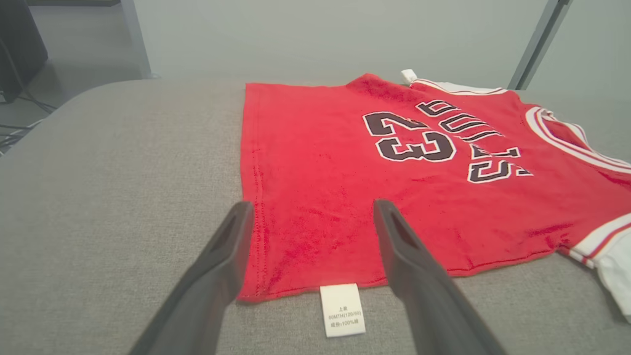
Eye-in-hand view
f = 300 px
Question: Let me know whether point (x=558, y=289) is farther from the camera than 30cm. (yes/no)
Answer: No

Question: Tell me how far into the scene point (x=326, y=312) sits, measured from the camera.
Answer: ~19cm

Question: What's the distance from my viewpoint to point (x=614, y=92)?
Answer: ~85cm

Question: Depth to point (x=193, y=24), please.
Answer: ~70cm

